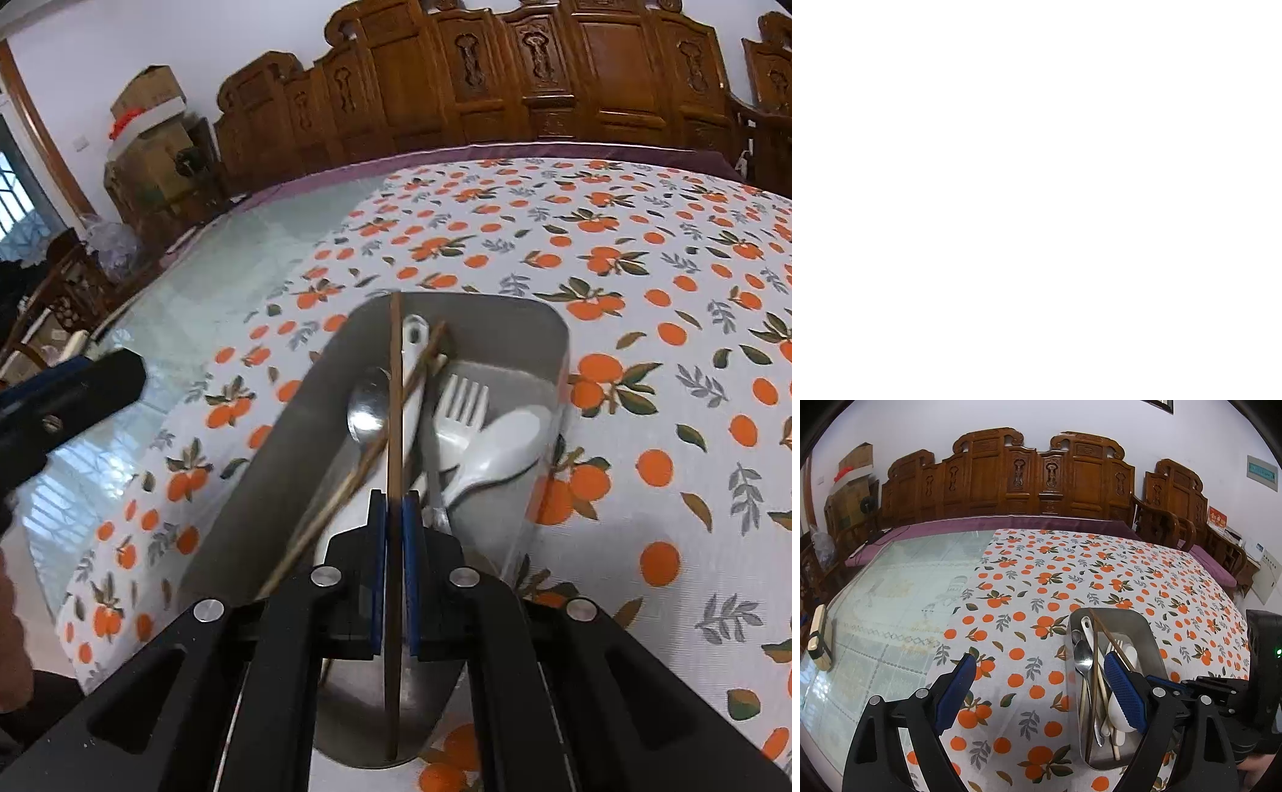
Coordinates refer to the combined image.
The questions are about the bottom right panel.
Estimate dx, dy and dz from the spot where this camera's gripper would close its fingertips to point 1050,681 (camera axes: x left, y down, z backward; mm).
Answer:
(-14, 67, -101)

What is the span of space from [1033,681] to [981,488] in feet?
4.24

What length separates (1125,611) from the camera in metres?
0.26

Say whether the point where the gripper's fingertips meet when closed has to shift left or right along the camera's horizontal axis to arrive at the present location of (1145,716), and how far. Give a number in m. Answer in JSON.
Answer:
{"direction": "right", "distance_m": 0.046}

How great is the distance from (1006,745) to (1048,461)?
138.2 cm

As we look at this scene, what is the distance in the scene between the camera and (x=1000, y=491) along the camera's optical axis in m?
1.07

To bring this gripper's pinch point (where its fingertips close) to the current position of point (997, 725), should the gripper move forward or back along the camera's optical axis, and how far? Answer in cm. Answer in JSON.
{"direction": "forward", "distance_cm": 5.2}

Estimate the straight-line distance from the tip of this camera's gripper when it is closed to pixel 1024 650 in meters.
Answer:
0.14

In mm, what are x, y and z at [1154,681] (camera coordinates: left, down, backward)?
(-119, 80, -155)

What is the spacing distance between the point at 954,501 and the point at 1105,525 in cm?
106.2

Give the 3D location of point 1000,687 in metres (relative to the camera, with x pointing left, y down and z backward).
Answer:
(0.052, 0.107, -0.222)

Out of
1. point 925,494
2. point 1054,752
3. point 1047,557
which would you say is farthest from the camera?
point 925,494

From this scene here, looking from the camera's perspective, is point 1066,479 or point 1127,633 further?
point 1066,479

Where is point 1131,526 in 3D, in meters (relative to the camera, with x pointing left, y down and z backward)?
(-0.632, -0.548, -1.091)

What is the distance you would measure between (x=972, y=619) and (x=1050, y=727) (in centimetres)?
21.6

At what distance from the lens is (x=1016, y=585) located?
1.236ft

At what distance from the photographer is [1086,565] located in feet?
1.48

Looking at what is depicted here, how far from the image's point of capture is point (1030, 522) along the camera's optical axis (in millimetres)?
1008

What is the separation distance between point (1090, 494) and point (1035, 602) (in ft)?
3.61

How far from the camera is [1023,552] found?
0.49 meters

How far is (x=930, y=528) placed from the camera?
1.00m

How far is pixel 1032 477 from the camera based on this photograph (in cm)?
102.7

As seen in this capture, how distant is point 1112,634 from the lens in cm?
28.7

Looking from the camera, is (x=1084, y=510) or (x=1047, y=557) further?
(x=1084, y=510)

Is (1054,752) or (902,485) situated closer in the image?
(1054,752)

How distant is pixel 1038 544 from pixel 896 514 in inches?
58.81

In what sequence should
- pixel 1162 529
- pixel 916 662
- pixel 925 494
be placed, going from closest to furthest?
pixel 916 662, pixel 1162 529, pixel 925 494
